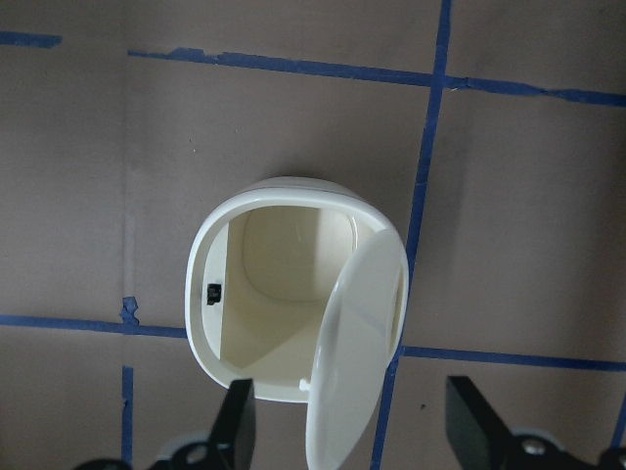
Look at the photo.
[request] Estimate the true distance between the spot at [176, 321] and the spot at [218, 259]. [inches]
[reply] 6.9 inches
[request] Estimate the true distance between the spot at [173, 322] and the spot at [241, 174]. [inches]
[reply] 5.8 inches
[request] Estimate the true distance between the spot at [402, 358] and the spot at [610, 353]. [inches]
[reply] 7.8 inches
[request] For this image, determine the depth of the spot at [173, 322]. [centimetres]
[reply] 40.9 centimetres
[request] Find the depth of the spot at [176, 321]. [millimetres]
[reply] 409 millimetres
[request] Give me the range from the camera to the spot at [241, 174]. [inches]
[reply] 15.1 inches
